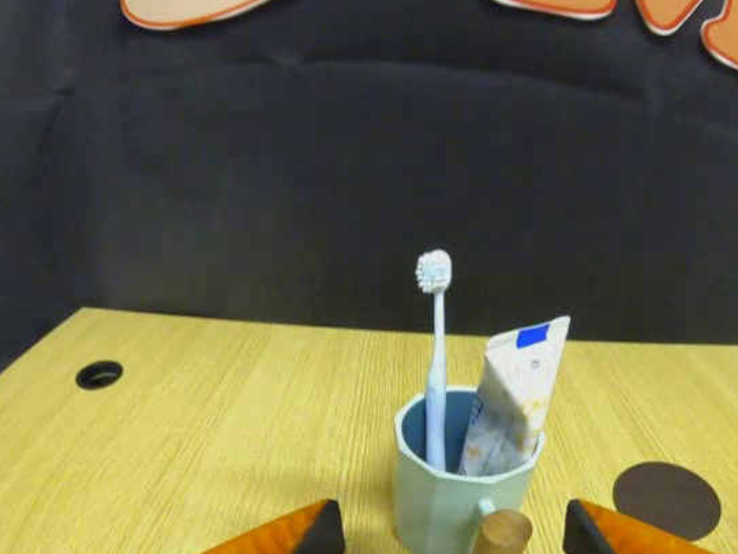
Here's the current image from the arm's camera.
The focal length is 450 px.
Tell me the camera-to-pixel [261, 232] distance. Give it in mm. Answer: 468 mm
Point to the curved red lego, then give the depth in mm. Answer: Can't see any curved red lego
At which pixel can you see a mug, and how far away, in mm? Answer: [457, 482], 171 mm
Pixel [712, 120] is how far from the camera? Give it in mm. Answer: 334 mm
